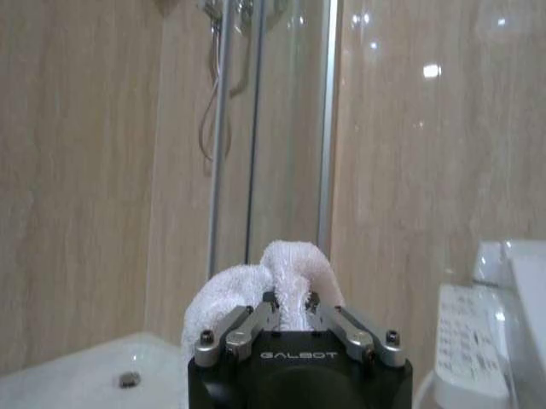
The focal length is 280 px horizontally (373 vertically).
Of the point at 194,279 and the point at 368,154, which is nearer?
the point at 368,154

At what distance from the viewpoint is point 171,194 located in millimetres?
1196

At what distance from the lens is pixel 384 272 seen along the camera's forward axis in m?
0.802

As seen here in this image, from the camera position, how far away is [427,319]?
2.438ft

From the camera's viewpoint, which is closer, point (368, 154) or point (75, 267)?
point (368, 154)

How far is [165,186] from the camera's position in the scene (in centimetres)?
121.3

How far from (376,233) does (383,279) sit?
0.102 meters

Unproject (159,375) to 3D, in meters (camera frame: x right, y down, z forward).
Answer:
(-0.446, 0.477, 1.041)

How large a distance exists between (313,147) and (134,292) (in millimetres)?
922

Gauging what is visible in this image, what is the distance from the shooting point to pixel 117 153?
1.128 meters

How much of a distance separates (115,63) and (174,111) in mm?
257

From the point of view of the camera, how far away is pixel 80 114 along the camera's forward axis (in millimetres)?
1005

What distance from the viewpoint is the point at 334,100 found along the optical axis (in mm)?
878

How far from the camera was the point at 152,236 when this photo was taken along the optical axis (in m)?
1.237

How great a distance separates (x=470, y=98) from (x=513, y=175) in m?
0.179

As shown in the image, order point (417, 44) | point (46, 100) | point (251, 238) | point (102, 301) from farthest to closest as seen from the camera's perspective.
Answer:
point (102, 301)
point (46, 100)
point (417, 44)
point (251, 238)

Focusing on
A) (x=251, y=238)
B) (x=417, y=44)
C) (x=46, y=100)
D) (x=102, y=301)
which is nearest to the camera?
(x=251, y=238)

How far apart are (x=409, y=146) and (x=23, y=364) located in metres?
1.317

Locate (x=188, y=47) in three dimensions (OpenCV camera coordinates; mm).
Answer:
(-391, -537, 1216)

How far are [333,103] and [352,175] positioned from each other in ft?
0.598

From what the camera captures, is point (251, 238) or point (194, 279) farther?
point (194, 279)

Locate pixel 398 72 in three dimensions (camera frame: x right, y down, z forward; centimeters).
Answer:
(35.9, -29.9, 80.4)

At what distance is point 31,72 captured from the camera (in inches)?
34.43
